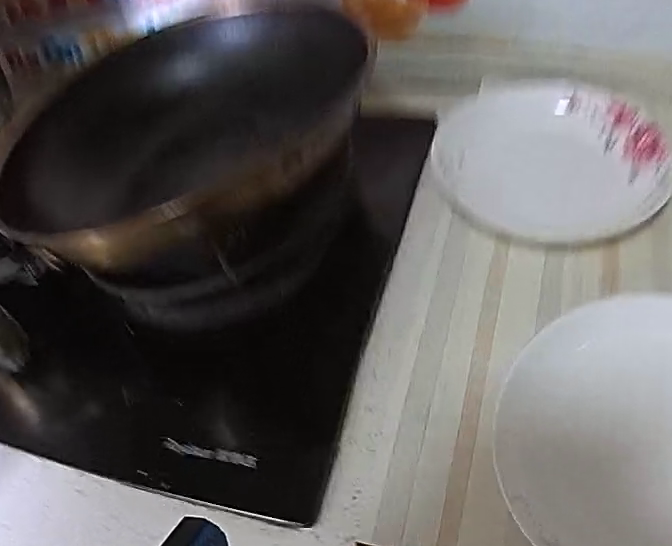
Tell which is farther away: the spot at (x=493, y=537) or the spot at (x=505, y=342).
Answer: The spot at (x=505, y=342)
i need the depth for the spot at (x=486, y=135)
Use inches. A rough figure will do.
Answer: 22 inches
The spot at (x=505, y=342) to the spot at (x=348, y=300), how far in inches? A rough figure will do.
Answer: 5 inches
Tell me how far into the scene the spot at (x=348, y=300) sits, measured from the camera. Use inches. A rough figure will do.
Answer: 18 inches
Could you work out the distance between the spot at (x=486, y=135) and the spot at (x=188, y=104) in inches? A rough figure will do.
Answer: 11 inches
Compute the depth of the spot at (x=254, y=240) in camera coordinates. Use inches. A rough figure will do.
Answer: 16 inches
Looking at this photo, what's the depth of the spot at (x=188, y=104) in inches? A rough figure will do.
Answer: 21 inches
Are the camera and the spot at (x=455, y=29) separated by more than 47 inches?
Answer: No
